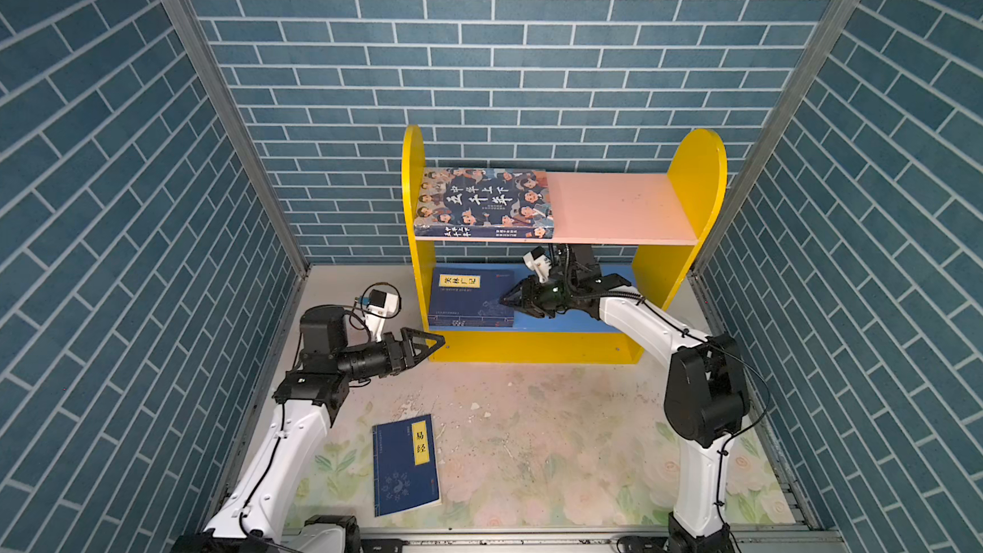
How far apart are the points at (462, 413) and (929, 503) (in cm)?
79.0
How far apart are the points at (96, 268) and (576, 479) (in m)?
0.895
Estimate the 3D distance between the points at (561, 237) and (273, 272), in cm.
82.9
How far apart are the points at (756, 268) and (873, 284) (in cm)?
31.9
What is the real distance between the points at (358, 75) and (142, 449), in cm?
80.0
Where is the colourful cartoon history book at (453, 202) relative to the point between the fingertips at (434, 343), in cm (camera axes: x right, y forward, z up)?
3.6, -1.9, 25.1
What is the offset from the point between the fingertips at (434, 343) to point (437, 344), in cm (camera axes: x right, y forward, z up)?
1.0, -4.4, 0.3
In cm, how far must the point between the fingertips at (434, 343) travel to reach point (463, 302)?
19.7
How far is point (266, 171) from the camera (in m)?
1.046
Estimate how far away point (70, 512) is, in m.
0.569
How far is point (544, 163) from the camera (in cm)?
102.3
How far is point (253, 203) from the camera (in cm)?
104.9
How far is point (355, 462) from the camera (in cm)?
87.0
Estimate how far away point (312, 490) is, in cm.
83.9
